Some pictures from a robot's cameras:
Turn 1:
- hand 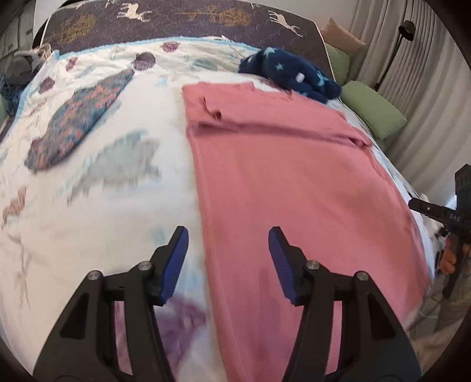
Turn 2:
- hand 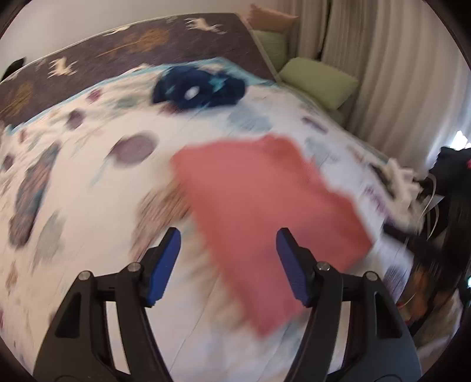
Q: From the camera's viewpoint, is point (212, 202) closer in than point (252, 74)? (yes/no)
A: yes
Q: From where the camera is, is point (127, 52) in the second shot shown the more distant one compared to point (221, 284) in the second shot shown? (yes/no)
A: yes
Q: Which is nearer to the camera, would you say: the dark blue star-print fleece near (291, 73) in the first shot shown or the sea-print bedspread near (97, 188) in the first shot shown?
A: It looks like the sea-print bedspread is nearer.
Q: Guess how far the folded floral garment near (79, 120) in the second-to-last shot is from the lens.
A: The depth is 230 mm.
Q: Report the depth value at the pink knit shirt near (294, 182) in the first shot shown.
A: It's about 191 mm away.
